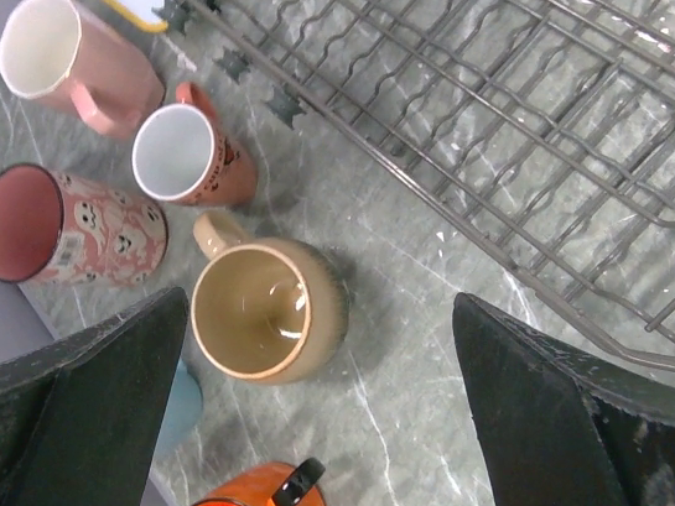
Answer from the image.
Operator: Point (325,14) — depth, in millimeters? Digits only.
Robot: 403
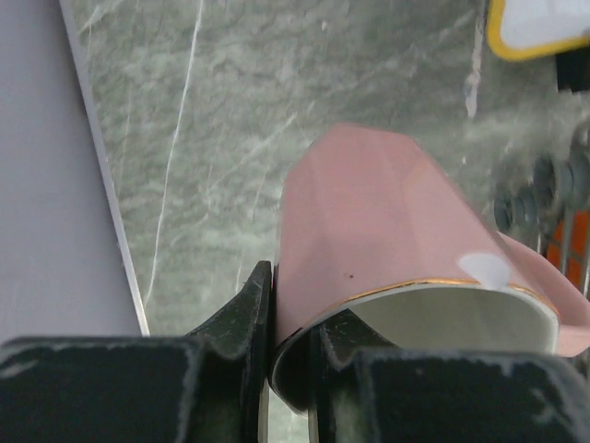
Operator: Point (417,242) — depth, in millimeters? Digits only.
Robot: 95
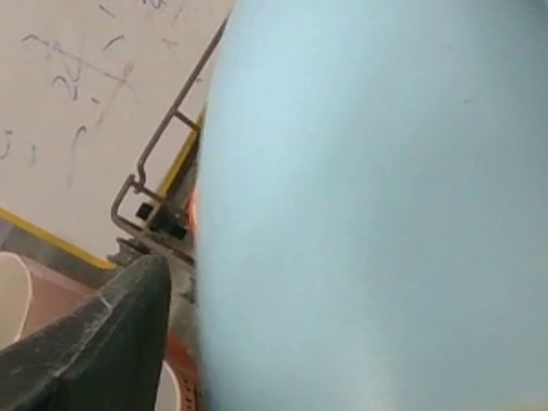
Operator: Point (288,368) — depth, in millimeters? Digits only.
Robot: 92
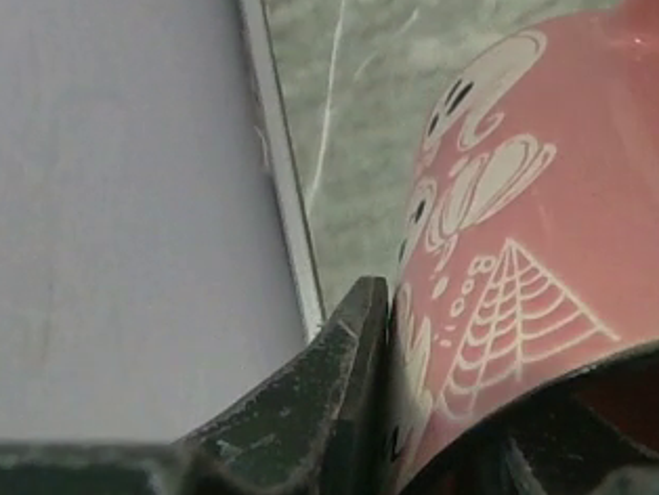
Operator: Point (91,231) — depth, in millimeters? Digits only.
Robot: 351
